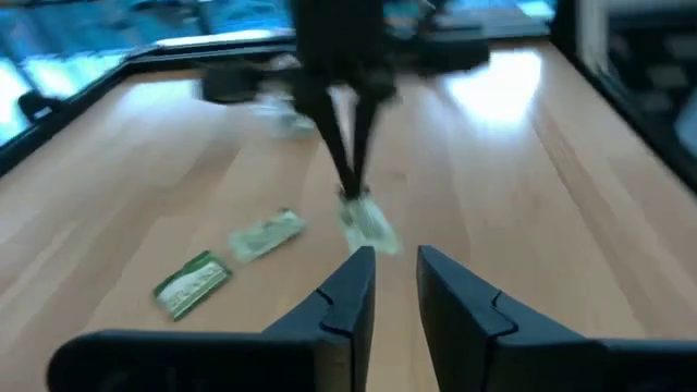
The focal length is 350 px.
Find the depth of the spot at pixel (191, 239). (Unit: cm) Somewhere near 31.1 centimetres.
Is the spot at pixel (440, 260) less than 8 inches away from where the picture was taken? Yes.
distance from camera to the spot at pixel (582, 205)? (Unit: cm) I'd estimate 29.5 centimetres.
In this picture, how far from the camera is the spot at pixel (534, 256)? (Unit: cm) Approximately 26.2 centimetres.
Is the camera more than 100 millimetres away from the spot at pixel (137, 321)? Yes.
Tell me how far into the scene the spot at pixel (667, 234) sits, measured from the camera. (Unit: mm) That's 265 millimetres.
